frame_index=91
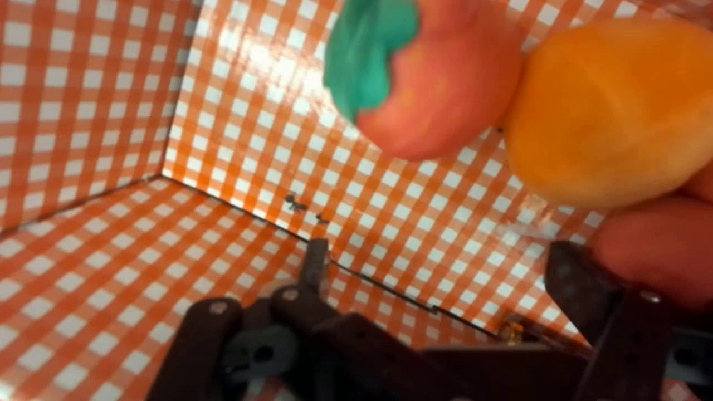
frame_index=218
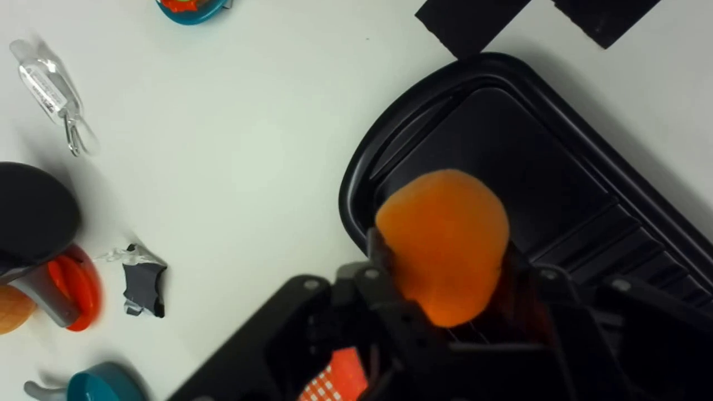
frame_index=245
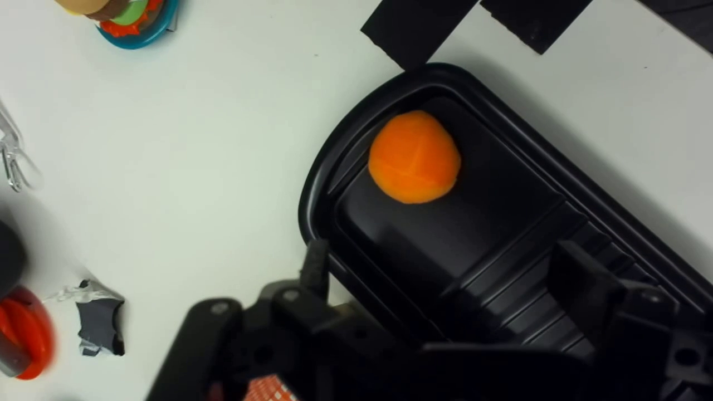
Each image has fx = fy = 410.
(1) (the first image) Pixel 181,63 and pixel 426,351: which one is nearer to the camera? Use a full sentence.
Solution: Of pixel 181,63 and pixel 426,351, the camera is closer to pixel 426,351.
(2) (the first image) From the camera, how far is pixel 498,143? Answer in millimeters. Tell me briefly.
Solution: The distance between the lens and pixel 498,143 is 177 mm.
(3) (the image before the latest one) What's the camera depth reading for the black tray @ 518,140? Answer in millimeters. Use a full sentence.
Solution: The distance between the lens and the black tray @ 518,140 is 263 mm.
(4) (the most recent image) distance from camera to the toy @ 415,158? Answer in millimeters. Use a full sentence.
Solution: Relative to the camera, the toy @ 415,158 sits at a depth of 242 mm.
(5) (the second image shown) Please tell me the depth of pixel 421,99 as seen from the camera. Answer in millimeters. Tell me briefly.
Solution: In camera coordinates, pixel 421,99 has a depth of 257 mm.
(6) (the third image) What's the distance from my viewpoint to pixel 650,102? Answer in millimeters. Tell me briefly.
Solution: Pixel 650,102 has a depth from the camera of 239 mm.
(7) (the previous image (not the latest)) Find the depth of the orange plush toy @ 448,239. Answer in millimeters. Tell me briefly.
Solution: The depth at the orange plush toy @ 448,239 is 152 mm.
